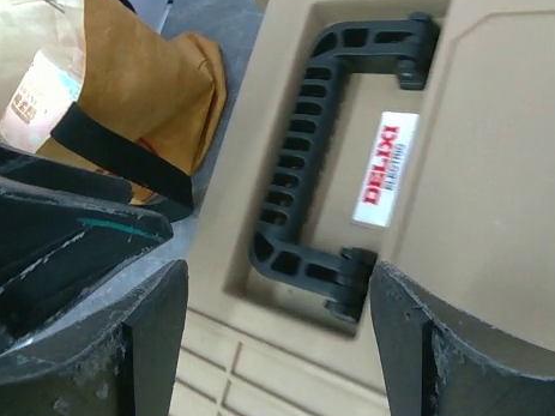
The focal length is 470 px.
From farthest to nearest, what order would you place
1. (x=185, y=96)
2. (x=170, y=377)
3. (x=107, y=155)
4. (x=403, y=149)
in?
(x=185, y=96)
(x=107, y=155)
(x=403, y=149)
(x=170, y=377)

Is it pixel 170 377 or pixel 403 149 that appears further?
pixel 403 149

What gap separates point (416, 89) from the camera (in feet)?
0.753

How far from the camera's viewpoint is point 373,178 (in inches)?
9.08

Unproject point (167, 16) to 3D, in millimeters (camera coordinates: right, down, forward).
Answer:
(-168, -292, 720)

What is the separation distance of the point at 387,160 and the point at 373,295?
0.331 ft

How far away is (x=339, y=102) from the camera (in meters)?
0.244

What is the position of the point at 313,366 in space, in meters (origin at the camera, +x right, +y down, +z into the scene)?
(0.016, 0.070, 0.205)

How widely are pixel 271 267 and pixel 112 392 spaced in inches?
5.73

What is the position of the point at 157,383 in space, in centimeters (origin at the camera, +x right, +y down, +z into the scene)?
(-2.9, 4.3, 11.4)

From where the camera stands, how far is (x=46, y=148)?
1.250 feet

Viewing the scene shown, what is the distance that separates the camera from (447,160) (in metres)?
0.199

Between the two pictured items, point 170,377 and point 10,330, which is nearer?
point 170,377

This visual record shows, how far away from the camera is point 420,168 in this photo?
20.4cm

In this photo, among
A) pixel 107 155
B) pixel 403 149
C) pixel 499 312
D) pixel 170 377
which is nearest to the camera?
pixel 170 377

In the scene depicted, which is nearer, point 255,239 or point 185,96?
point 255,239

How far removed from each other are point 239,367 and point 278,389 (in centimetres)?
2.4

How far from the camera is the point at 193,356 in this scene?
240mm

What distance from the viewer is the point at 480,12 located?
20.7 cm

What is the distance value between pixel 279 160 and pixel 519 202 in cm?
11.5

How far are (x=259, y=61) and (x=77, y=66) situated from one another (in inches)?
7.40

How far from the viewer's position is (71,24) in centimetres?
38.2

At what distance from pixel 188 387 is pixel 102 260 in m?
0.084
